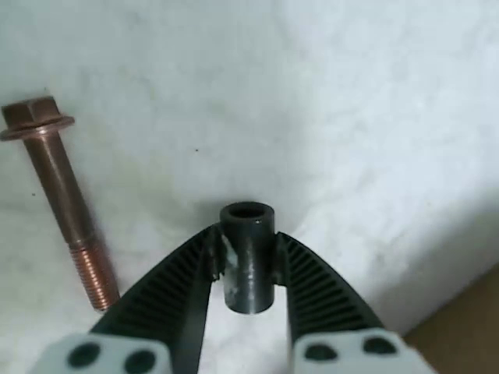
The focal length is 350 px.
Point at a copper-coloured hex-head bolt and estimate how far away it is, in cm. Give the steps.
Position in the image: (61, 202)
Endpoints: (21, 101), (111, 263)
Apparent size = √((111 − 21)² + (263 − 101)²) = 185 px
True size ≈ 6.5 cm
Depth = focal length × true size / apparent size = 350 × 6.5 / 185 = 12.3 cm
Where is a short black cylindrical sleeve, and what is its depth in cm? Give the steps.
Position in the image: (248, 257)
Endpoints: (244, 202), (255, 313)
Apparent size = √((255 − 244)² + (313 − 202)²) = 112 px
True size ≈ 4.1 cm
Depth = focal length × true size / apparent size = 350 × 4.1 / 112 = 12.8 cm
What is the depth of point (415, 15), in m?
0.12
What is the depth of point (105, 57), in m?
0.12
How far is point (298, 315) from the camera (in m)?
0.09
